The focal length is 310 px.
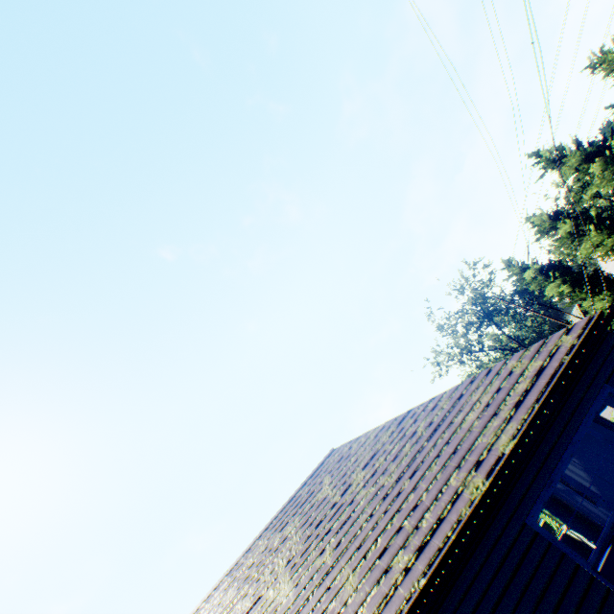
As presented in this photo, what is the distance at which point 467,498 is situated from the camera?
498cm

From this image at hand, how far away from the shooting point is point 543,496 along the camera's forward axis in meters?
4.79

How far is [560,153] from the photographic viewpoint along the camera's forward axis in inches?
853

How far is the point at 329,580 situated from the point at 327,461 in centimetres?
469

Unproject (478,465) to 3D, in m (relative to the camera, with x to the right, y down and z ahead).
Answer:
(2.99, 2.77, 5.35)

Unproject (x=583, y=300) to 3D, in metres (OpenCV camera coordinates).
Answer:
(24.61, -0.55, 27.30)

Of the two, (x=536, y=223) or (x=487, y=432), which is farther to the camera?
(x=536, y=223)

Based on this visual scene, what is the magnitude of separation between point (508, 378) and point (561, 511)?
988 cm

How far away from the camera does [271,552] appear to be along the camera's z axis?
855cm

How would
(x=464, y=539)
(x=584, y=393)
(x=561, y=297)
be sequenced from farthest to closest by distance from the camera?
(x=561, y=297), (x=584, y=393), (x=464, y=539)

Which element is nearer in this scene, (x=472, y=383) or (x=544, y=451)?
(x=544, y=451)

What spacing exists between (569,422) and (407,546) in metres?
3.50

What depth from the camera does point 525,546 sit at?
451 centimetres

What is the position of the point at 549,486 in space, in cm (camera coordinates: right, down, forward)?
(382, 284, 484)

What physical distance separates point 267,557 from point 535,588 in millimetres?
6776

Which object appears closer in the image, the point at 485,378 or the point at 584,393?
the point at 584,393

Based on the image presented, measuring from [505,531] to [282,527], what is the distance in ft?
22.2

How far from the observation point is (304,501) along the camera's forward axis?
9531 millimetres

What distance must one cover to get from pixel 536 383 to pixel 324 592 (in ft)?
18.5

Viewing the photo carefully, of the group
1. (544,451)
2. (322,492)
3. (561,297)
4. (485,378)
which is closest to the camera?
(544,451)

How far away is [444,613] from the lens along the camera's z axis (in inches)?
171

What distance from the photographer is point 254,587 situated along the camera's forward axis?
25.5 ft

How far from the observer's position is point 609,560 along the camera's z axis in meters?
10.1
